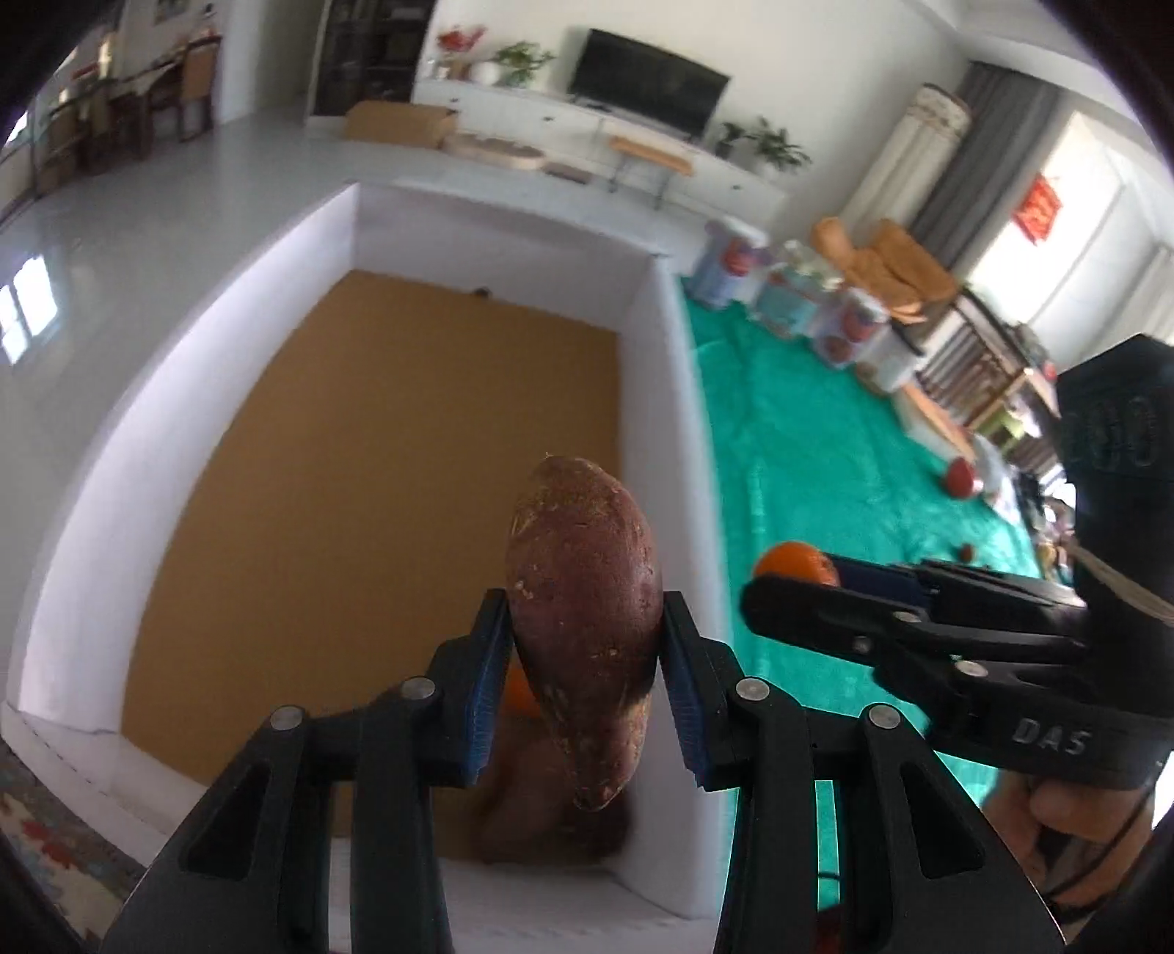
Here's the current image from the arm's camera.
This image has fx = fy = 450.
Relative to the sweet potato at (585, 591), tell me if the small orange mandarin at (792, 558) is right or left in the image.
Right.
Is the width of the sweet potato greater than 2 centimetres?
Yes.
